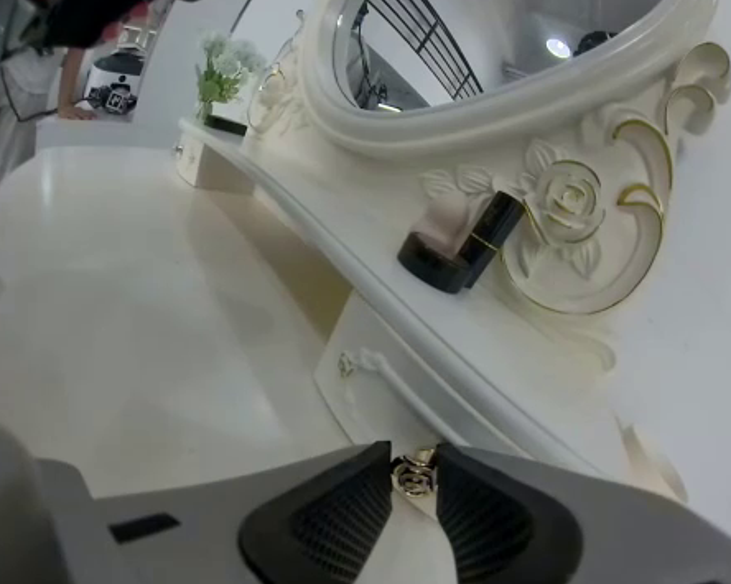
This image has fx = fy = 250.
depth reading for the spot at pixel 493,435 (m): 0.077
depth reading for the spot at pixel 308,227 (m): 0.157
real distance the spot at pixel 478,440 to the spot at pixel 223,232 (m): 0.328
distance from camera to the spot at pixel 284,356 (m): 0.175
